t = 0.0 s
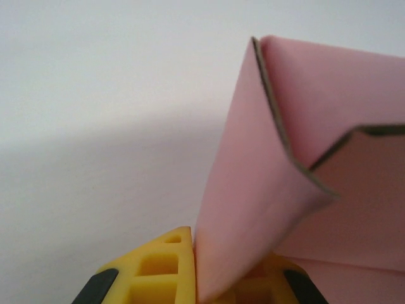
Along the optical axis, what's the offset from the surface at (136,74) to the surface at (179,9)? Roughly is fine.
7 cm.
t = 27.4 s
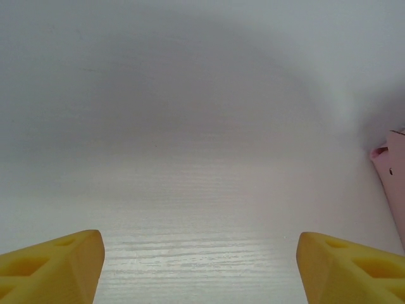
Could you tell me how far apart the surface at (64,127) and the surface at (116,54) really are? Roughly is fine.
5 cm.
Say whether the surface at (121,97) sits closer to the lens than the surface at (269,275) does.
Yes.
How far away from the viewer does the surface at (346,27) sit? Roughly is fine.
18 cm.
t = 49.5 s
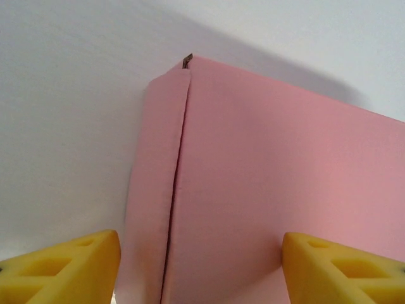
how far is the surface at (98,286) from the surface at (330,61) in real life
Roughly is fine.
18 cm.
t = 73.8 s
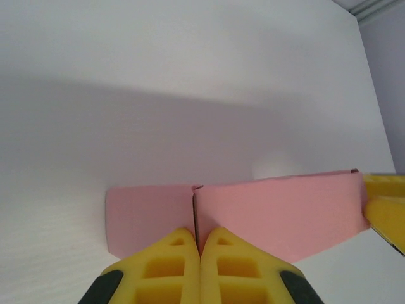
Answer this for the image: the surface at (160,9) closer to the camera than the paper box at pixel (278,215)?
No.
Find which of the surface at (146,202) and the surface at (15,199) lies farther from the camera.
The surface at (15,199).
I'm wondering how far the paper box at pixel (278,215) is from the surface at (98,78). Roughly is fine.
16 cm.
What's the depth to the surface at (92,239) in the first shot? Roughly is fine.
13 cm.
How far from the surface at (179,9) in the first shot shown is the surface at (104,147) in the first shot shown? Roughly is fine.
19 cm.
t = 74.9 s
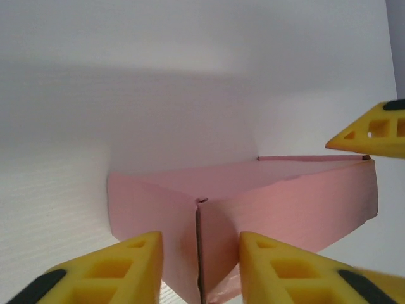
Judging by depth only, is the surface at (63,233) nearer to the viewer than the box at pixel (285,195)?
No.
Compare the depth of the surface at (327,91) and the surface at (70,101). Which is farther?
The surface at (327,91).
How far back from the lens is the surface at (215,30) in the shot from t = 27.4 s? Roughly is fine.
15 cm.
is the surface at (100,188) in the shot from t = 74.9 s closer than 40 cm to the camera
Yes.
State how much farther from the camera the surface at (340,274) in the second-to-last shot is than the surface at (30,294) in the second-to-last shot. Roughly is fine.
20 cm.
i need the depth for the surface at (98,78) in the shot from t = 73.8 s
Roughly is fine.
19 cm.
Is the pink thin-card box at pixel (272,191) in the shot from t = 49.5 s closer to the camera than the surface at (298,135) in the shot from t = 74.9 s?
Yes.
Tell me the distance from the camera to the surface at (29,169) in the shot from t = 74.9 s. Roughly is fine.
14 cm.
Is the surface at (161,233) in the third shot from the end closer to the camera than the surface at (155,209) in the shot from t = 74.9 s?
Yes.
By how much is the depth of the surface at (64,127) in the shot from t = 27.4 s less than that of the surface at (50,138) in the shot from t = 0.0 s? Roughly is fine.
2 cm.
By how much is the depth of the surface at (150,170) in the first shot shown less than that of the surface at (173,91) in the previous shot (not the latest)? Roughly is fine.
7 cm.
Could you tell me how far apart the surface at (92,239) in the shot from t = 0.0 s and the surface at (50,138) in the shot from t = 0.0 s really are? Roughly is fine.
8 cm.
